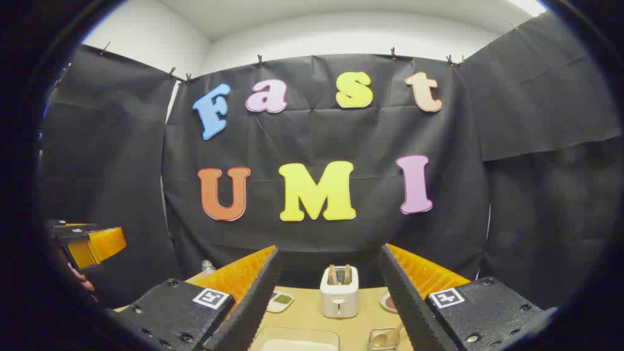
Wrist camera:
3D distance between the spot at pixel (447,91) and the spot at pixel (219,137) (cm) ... 141.3
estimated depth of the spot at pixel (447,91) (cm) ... 92.5
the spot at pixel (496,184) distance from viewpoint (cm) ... 71.4
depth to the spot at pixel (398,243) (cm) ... 86.0
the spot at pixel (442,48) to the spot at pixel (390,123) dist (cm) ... 105.2
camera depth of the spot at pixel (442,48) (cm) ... 101.4
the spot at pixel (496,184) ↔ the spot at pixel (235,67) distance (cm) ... 177.5
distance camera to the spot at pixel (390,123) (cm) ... 97.0
